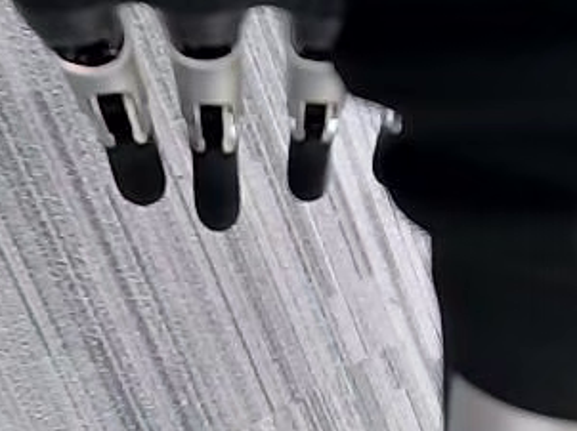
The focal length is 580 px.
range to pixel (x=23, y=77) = 567mm
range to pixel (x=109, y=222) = 585mm
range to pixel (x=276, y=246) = 676mm
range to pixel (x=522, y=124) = 56mm
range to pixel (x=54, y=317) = 542mm
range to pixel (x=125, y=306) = 575mm
